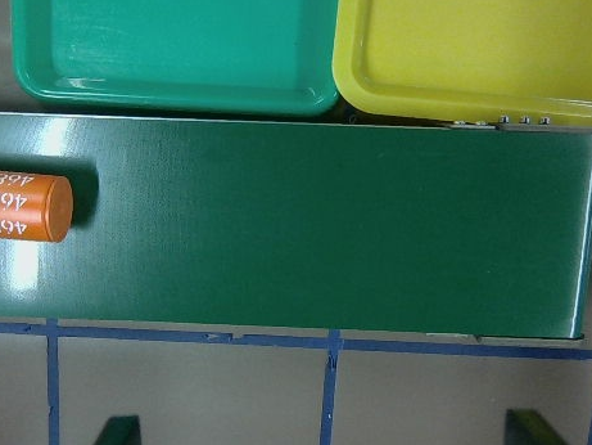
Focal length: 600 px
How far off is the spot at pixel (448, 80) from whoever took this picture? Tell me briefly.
Around 47.6 centimeters.
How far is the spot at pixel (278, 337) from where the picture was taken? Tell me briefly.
Looks like 51.6 centimeters.
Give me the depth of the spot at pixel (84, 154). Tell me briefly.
Maybe 41.8 centimeters.
